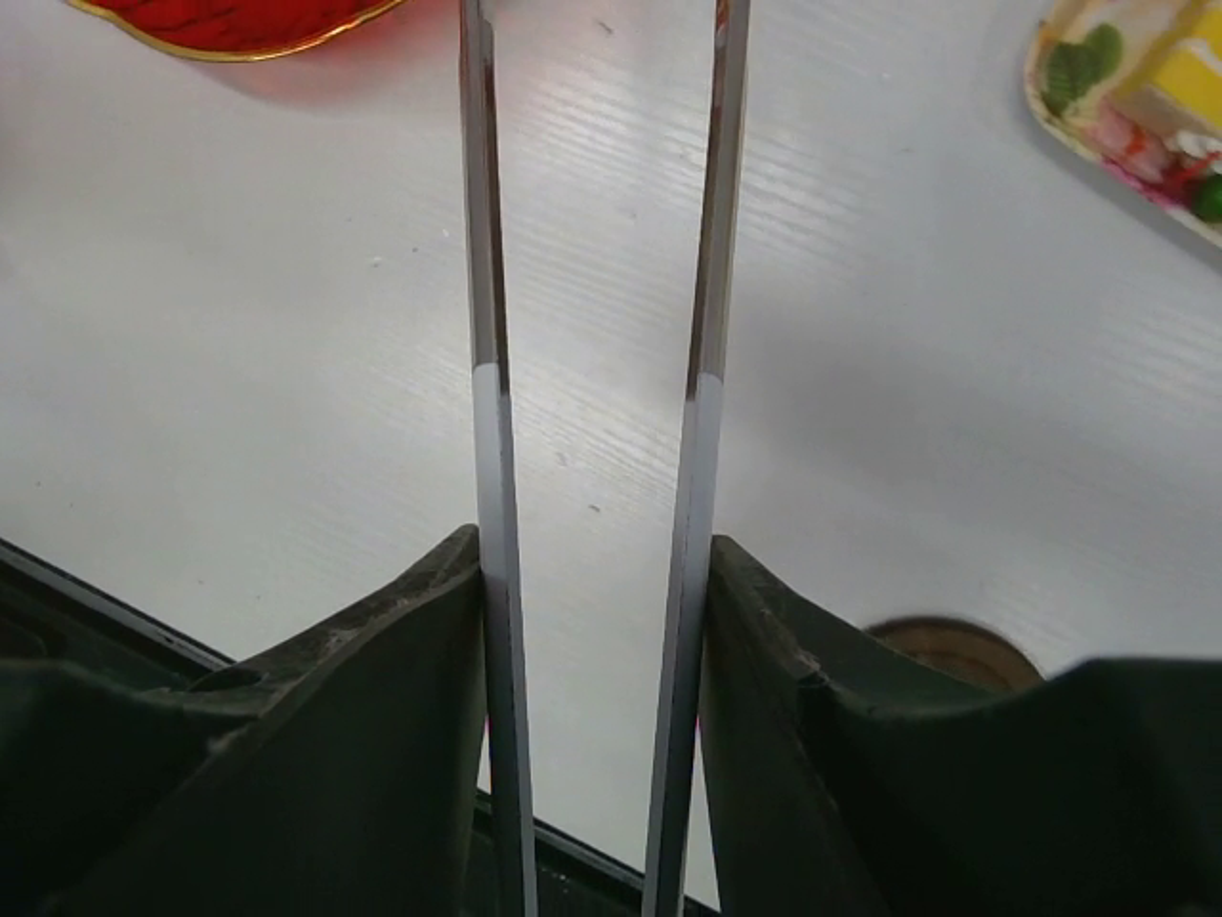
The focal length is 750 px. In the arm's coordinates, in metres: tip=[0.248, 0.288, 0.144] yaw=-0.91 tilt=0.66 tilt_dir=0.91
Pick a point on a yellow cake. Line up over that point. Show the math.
Yellow cake: pixel (1173, 94)
Where the gripper would land: (668, 422)
Gap right in the image ≈ 0.138 m
Gap up in the image ≈ 0.101 m
Image right, in the arm's axes = (cos(yaw), sin(yaw)) = (cos(-0.91), sin(-0.91)) = (0.614, -0.790)
Image up, in the arm's axes = (-sin(yaw), cos(yaw)) = (0.790, 0.614)
Move = gap right × image right + gap up × image up = 0.138 × (0.614, -0.790) + 0.101 × (0.790, 0.614) = (0.165, -0.047) m
New position = tip + move = (0.248, 0.288) + (0.165, -0.047) = (0.413, 0.241) m
Length of the move = √(0.165² + (-0.047)²) = 0.172 m
Lined up to begin with (within 0.02 m)? 0.172 ≥ 0.02, so no
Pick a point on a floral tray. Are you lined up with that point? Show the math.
Floral tray: pixel (1093, 42)
Where the gripper would land: (668, 422)
Gap right in the image ≈ 0.125 m
Gap up in the image ≈ 0.120 m
Image right, in the arm's axes = (cos(yaw), sin(yaw)) = (cos(-0.91), sin(-0.91)) = (0.614, -0.790)
Image up, in the arm's axes = (-sin(yaw), cos(yaw)) = (0.790, 0.614)
Move = gap right × image right + gap up × image up = 0.125 × (0.614, -0.790) + 0.120 × (0.790, 0.614) = (0.172, -0.025) m
New position = tip + move = (0.248, 0.288) + (0.172, -0.025) = (0.420, 0.263) m
Length of the move = √(0.172² + (-0.025)²) = 0.174 m
Lined up (within 0.02 m)? 0.174 ≥ 0.02, so no
